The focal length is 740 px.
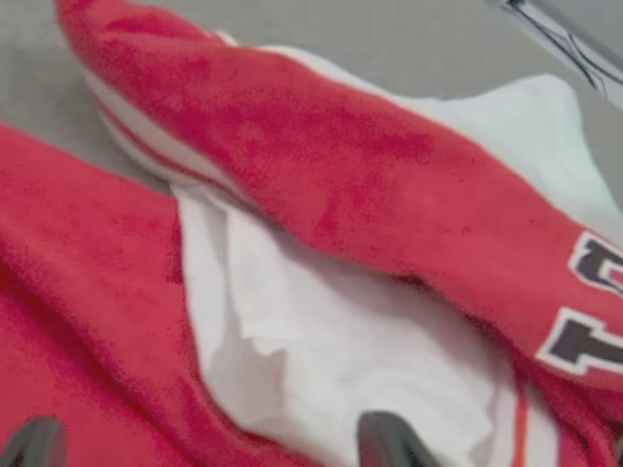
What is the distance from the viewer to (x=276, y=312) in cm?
17.0

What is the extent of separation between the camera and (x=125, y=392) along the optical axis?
149mm

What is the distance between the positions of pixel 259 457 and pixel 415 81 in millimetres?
221

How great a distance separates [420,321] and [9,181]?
10.3 cm

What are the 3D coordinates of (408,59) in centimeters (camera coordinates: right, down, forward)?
(4.1, -7.6, 34.4)

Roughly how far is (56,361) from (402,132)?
100 millimetres

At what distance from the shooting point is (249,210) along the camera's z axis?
0.192 meters

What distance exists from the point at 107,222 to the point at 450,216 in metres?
0.083

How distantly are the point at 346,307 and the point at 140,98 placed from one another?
76 millimetres

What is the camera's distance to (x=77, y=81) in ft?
0.731

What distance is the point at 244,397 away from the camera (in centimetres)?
15.1

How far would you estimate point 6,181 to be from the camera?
0.536 ft

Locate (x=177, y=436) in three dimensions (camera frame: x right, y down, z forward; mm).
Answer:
(-27, 42, 146)

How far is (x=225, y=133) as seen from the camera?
0.190 m

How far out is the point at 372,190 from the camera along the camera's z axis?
18.8cm

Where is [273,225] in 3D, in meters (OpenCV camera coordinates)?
(-0.010, -0.002, 0.190)

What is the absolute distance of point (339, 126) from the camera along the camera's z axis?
19.0cm
